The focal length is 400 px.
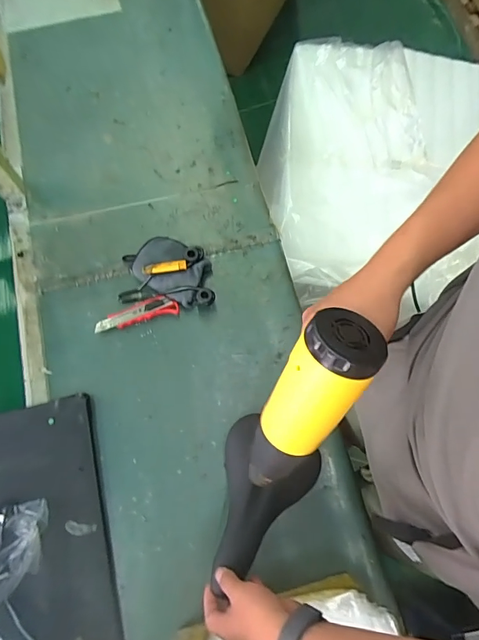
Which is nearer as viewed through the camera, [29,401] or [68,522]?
[68,522]

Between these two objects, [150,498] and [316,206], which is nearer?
[150,498]

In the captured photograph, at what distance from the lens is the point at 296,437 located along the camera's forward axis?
0.401 metres

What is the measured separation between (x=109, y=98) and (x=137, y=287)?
0.484 m

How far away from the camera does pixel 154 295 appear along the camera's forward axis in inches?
30.53

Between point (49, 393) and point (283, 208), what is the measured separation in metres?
0.632

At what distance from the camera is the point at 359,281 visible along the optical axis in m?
0.390

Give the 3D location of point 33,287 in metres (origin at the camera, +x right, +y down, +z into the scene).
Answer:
(-0.412, -0.066, 0.795)

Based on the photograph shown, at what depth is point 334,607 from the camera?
0.552 m

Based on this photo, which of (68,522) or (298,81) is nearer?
(68,522)

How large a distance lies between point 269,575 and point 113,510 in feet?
0.913

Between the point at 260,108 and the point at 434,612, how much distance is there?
6.443 ft

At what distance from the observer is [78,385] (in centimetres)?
73.0

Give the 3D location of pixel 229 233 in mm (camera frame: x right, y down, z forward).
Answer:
(-20, -184, 840)

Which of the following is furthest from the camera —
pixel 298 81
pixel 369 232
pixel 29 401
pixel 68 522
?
pixel 298 81

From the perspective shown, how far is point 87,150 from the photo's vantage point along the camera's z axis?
90.3cm

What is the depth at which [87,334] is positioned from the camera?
75.9 cm

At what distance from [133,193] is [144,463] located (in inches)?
21.92

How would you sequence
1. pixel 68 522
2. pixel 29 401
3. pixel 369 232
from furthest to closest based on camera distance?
pixel 369 232 > pixel 29 401 > pixel 68 522

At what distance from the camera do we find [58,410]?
70.9 centimetres

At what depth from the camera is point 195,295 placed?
0.768 metres

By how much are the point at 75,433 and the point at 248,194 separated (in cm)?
59.8

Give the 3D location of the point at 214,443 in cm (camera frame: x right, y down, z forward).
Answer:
(-4.6, 22.2, 71.5)
